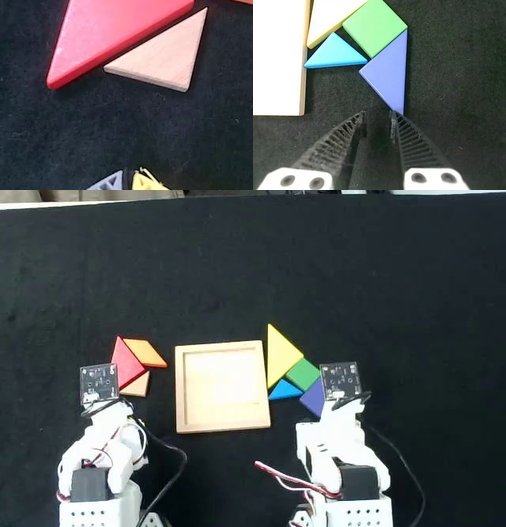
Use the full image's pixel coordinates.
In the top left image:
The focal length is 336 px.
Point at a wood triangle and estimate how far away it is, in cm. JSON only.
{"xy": [164, 57], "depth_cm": 13.1}
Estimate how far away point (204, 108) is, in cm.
13.6
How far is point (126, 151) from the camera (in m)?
0.133
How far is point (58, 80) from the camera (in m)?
0.128
